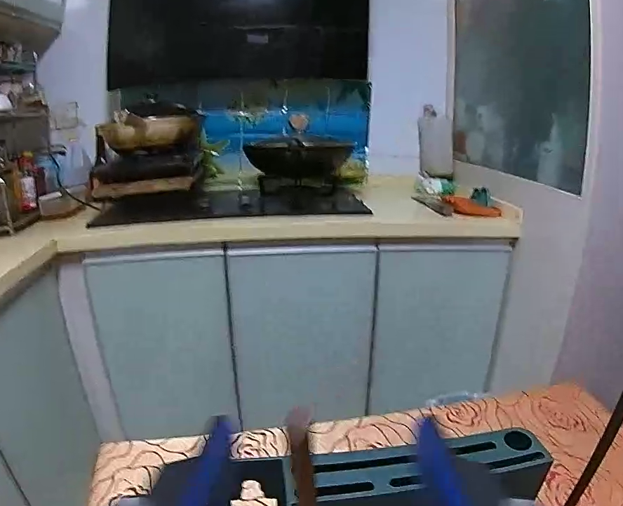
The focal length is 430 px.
At what distance from the camera does the rose-patterned orange cloth at [567, 417] appear (centimeters)?
=> Close to 46.9 cm.
Determine whether the point at [611, 57] is positioned at a distance of less than 160 cm from the camera. (Y/N)
=> Y
Compute the depth of the point at [391, 51] in camera coordinates. Report lengths in centimeters.
=> Close to 142.6 cm.
Next: the point at [318, 63] or the point at [527, 45], which is closer to the camera?
=> It looks like the point at [527, 45] is nearer.
